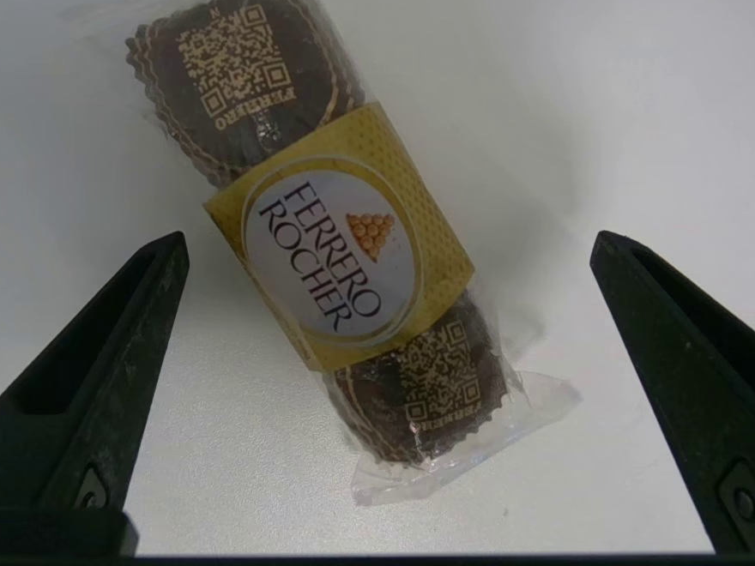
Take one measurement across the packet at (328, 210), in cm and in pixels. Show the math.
Physical size ≈ 4.0 cm
Opposite edges: (241, 262), (411, 162)
Size in pixels = √((411 − 241)² + (262 − 162)²) = 197 px
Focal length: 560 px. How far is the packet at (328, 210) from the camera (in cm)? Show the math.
Distance from the camera = focal length × physical size ÷ size in pixels = 560 × 4.0 ÷ 197 = 11.4 cm
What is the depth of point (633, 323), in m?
0.105
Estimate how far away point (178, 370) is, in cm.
14.0
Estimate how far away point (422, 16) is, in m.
0.138
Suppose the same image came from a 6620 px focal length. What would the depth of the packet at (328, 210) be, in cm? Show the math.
Distance from the camera = focal length × physical size ÷ size in pixels = 6620 × 4.0 ÷ 197 = 134.4 cm
